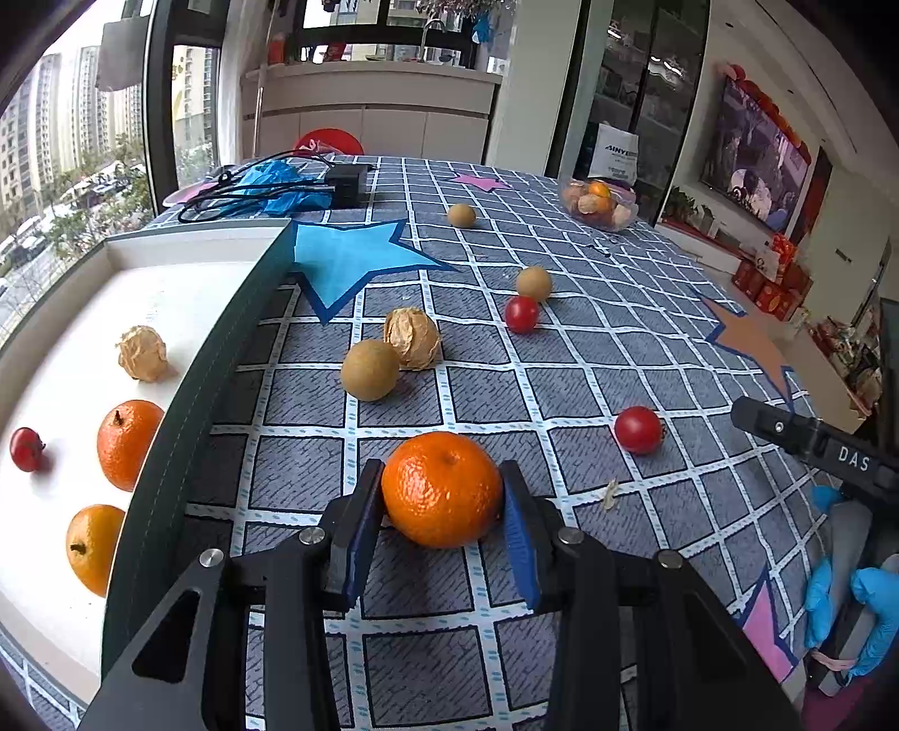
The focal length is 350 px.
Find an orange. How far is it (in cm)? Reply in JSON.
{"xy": [441, 486], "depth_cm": 9.3}
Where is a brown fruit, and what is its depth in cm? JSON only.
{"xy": [369, 371], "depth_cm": 13.9}
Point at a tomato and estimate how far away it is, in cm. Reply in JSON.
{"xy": [522, 310], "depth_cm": 19.4}
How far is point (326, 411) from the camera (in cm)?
14.6
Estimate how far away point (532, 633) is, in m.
0.09
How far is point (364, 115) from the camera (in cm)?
114.6
